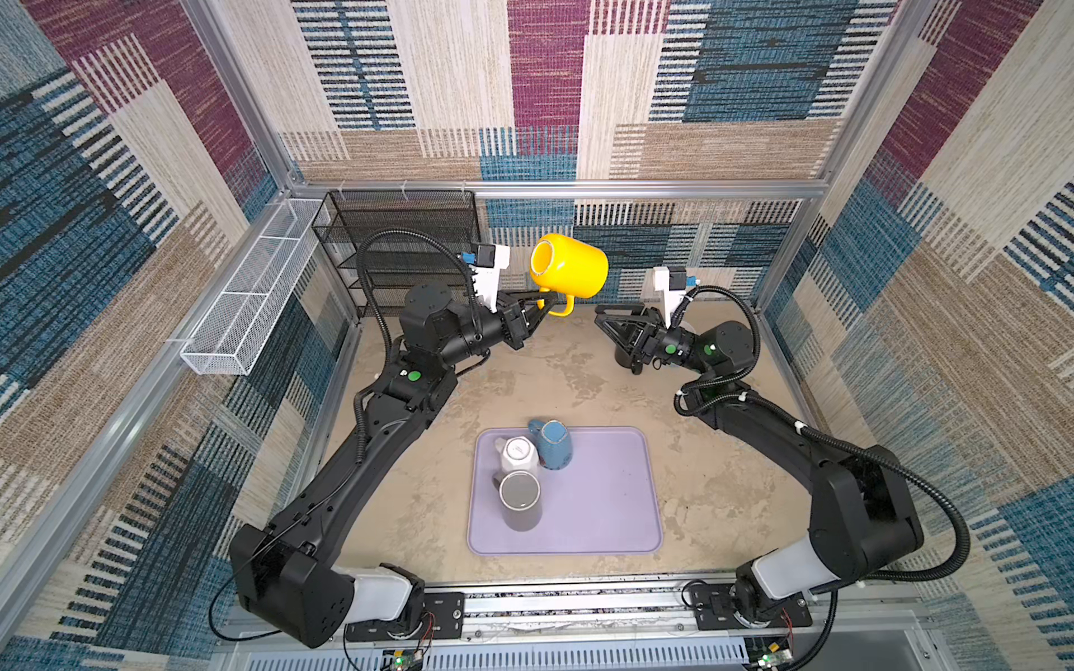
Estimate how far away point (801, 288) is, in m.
1.087
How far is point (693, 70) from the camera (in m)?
0.794
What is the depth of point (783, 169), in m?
0.959
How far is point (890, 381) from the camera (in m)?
0.811
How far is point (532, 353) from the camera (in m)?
1.133
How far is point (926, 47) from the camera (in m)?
0.721
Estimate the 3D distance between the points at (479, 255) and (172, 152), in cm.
53.5
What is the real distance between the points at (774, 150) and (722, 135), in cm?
12.9
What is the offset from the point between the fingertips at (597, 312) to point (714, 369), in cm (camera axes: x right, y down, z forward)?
16.8, 8.9, -4.7
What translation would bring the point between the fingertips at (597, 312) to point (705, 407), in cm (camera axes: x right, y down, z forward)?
15.6, 14.6, -4.4
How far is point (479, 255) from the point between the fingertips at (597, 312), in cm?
21.9
